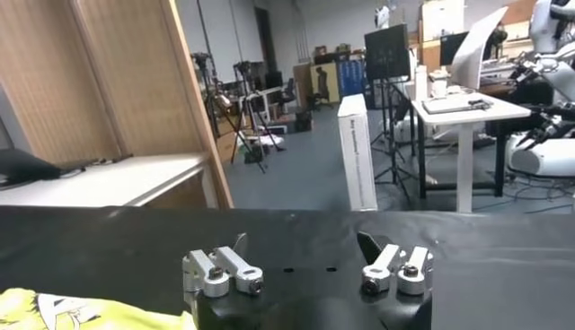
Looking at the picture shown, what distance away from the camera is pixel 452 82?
239.8 cm

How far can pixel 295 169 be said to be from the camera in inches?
136.69

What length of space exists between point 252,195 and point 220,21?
443.1 cm

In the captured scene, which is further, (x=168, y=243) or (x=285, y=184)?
(x=285, y=184)

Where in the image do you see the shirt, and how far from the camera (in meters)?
(81, 314), 0.436 meters

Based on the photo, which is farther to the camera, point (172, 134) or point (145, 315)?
point (172, 134)

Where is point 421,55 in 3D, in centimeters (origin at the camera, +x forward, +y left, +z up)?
(551.9, -249.0, 215.4)

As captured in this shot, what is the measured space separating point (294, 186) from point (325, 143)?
154.0 cm

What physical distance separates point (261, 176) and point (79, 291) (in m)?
2.957

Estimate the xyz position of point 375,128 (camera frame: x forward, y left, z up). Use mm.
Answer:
(4653, -1352, 648)

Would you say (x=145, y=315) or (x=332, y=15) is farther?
(x=332, y=15)

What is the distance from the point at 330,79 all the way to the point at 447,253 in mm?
6650

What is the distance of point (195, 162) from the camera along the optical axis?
1324 millimetres

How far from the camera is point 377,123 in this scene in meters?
4.959

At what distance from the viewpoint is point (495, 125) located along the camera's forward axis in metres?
3.330

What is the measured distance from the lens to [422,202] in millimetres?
2136

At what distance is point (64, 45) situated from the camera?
75.88 inches

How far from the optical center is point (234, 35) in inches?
241.32
